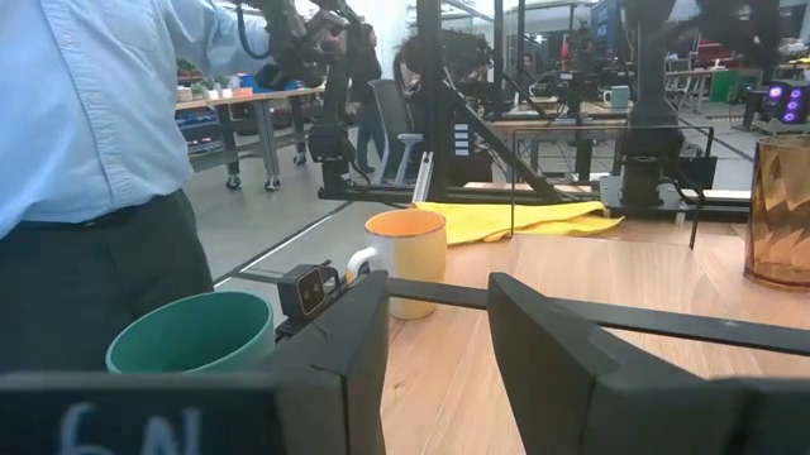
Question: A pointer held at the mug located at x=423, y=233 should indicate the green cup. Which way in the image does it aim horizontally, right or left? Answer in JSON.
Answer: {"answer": "left"}

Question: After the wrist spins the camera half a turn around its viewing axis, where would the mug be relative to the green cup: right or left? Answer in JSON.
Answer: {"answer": "left"}

